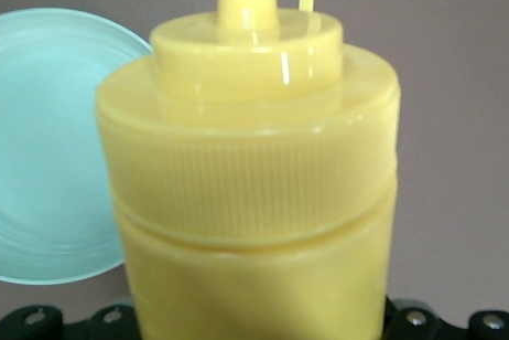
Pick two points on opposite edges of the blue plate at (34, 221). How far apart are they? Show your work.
Physical size ≈ 19.8 cm
Opposite edges: (51, 9), (51, 283)
Size in the image = 283 - 9 = 274 px
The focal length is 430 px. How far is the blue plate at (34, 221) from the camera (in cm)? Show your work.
Distance = focal length · physical size / size in the image = 430 · 19.8 / 274 = 31.1 cm
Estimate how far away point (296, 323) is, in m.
0.075
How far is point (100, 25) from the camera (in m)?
0.318
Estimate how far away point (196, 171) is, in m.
0.063
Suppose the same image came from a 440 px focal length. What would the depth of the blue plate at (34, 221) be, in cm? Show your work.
Distance = focal length · physical size / size in the image = 440 · 19.8 / 274 = 31.8 cm
